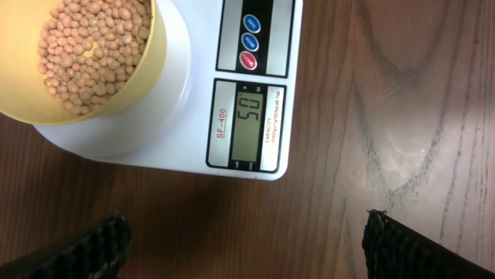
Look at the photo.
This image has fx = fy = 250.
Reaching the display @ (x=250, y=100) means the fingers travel zero inches right, one inch up and five inches forward.
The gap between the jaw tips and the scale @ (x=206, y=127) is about four inches.
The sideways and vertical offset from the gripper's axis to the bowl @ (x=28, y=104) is six inches left and one inch up.
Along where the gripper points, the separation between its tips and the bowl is three inches.
